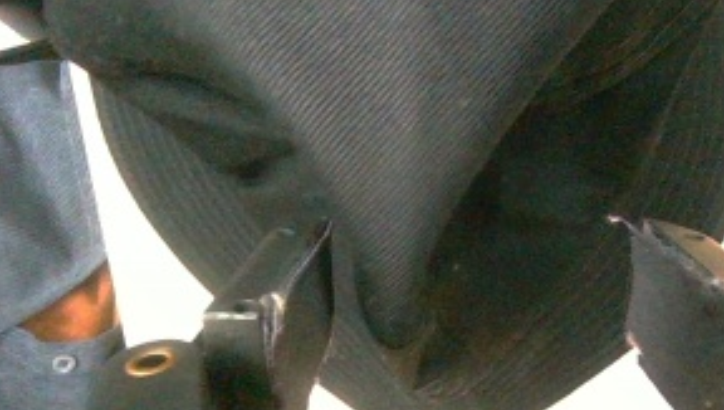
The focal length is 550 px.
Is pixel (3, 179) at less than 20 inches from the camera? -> yes
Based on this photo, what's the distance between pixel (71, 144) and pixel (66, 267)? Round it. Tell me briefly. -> approx 4 inches
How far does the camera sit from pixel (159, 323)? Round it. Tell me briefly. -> Maybe 15 inches.
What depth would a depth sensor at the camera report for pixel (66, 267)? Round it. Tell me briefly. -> Roughly 16 inches from the viewpoint.
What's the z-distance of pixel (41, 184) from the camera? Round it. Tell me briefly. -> Around 17 inches.
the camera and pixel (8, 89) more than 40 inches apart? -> no
